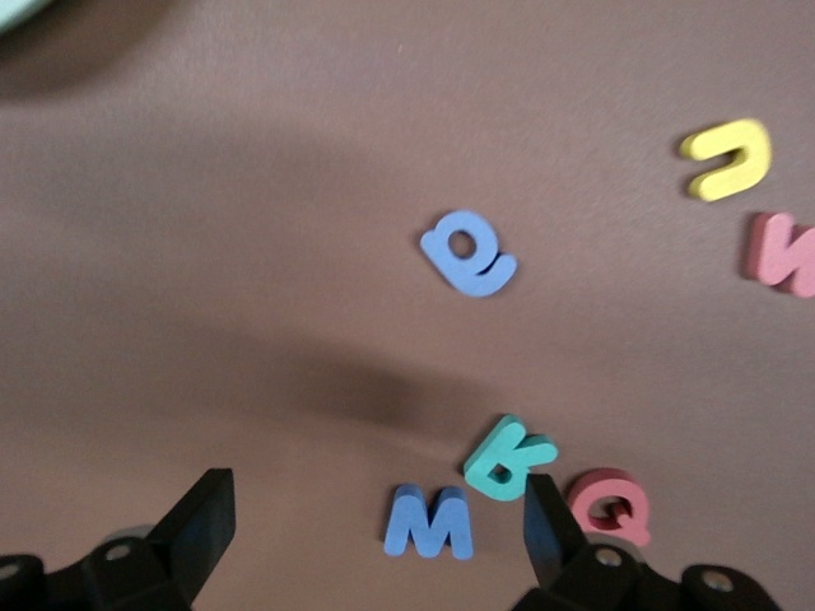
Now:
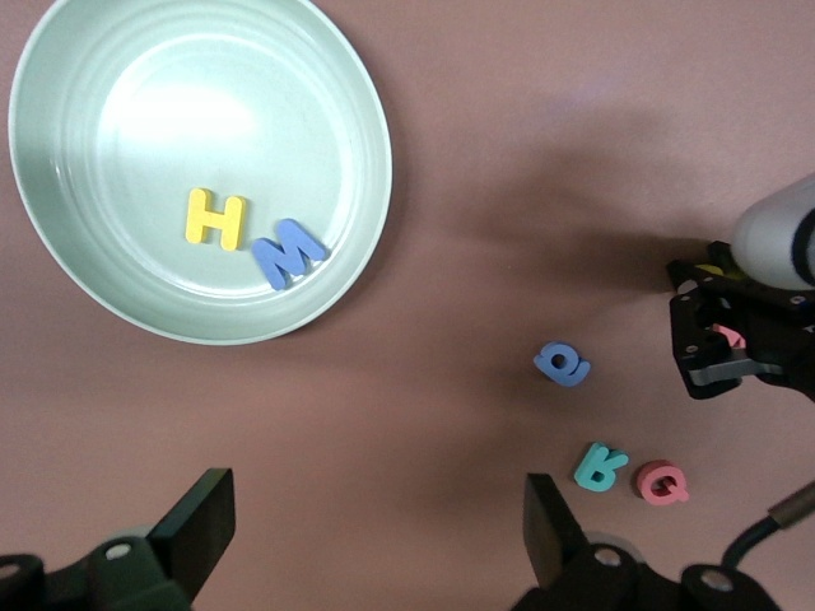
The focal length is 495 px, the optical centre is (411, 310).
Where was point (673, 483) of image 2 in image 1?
[627, 511]
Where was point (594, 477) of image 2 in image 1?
[494, 475]
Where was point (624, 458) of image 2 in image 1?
[550, 451]
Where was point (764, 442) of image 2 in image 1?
[794, 474]
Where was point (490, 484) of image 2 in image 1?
[321, 451]
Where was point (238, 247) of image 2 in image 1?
out of view
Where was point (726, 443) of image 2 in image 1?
[729, 463]
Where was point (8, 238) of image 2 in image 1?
out of view
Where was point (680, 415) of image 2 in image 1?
[661, 397]
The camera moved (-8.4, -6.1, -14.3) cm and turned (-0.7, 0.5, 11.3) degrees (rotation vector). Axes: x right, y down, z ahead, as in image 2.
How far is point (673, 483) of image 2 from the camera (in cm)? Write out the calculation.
Same point in image 1: (627, 511)
Lens distortion: small
Without the rotation = (627, 511) rotated by (0.7, -0.5, -11.3) degrees = (655, 458)
Parallax in y = 458 - 483 = -25 px
Pixels from centre = 458 - 310 = 148 px
Depth = (focal length × move down - pixels from centre × move ahead) / parallax = (495 × (-6.1) - 148 × (-14.3)) / (-25) = (-3019.5 - (-2116.4)) / (-25) = -903.1 / (-25) = 36.1 cm
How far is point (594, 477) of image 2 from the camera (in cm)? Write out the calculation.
Same point in image 1: (494, 475)
Lens distortion: small
Without the rotation = (494, 475) rotated by (0.7, -0.5, -11.3) degrees = (519, 449)
Parallax in x = 519 - 594 = -75 px
Pixels from centre = 519 - 411 = 108 px
Depth = (focal length × move right - pixels from centre × move ahead) / parallax = (495 × (-8.4) - 108 × (-14.3)) / (-75) = (-4158 - (-1544.4)) / (-75) = -2613.6 / (-75) = 34.8 cm
